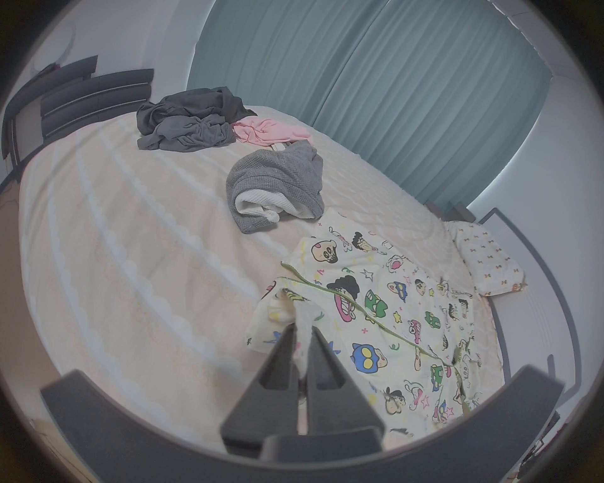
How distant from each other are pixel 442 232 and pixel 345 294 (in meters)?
1.053

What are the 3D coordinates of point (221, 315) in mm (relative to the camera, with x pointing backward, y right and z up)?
(-144, -80, -74)

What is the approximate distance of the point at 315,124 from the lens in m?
1.250

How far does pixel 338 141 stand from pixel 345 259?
4.584ft

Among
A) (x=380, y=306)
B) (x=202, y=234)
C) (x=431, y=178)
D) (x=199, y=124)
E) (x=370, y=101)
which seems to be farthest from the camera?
(x=431, y=178)

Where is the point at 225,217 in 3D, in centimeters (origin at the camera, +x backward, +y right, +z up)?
(-22.5, -11.1, 3.4)

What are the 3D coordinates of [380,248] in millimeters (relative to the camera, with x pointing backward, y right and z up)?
(-330, 170, -16)

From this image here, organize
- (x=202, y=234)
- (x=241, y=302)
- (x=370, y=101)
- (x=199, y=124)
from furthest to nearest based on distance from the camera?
(x=370, y=101) → (x=199, y=124) → (x=202, y=234) → (x=241, y=302)

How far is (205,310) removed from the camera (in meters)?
0.140

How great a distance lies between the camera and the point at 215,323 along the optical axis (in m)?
0.137

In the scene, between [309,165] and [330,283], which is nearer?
[330,283]

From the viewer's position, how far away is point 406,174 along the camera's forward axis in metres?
1.259

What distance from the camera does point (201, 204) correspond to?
22.0 cm

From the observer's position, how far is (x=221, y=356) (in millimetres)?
120

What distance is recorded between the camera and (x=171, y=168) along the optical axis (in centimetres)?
23.7

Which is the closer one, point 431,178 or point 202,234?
point 202,234

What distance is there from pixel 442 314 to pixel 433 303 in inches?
1.38

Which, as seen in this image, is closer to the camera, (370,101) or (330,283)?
(330,283)

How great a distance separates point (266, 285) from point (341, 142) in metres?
1.489

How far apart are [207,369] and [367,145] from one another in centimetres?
160.7

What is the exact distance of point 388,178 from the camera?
40.54 inches

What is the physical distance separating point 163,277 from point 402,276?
1.338ft

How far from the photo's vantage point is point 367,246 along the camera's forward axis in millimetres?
325
